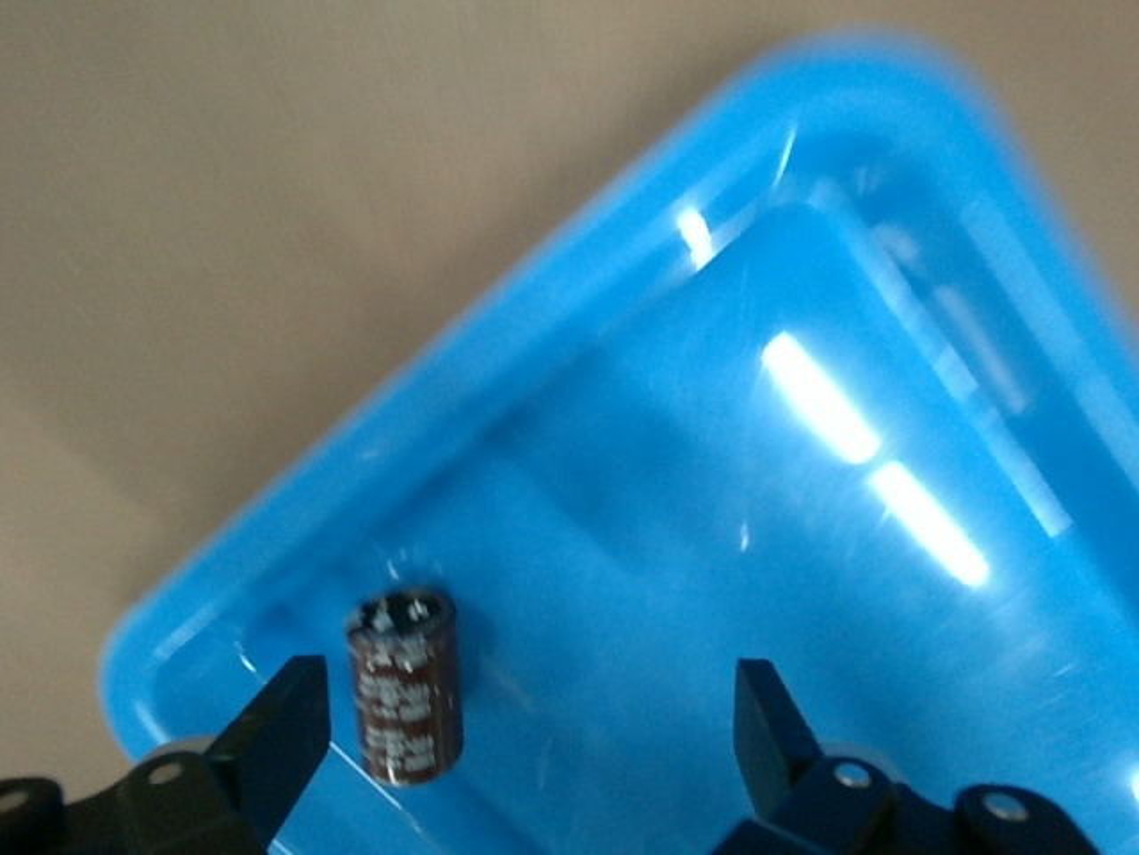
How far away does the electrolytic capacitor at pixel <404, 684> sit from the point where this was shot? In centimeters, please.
17.4
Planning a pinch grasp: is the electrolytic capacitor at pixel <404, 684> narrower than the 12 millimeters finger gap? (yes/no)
No.
